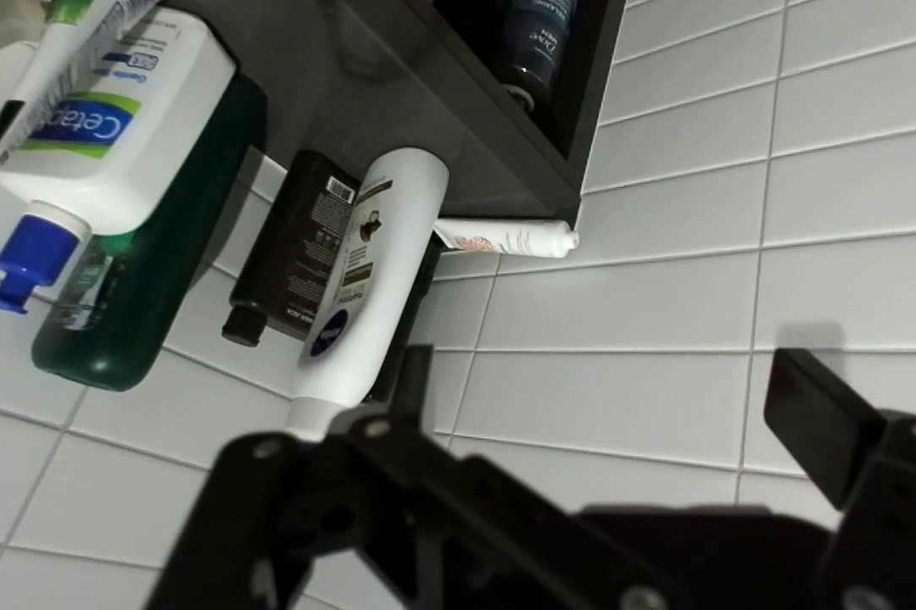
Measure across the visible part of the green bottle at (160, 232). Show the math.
Real span ≈ 22.3 cm
Opposite edges: (76, 381), (249, 78)
Span in pixels = √((249 − 76)² + (381 − 78)²) = 349 px
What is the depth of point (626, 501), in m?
0.41
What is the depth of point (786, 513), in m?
0.35
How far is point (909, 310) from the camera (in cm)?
36.3
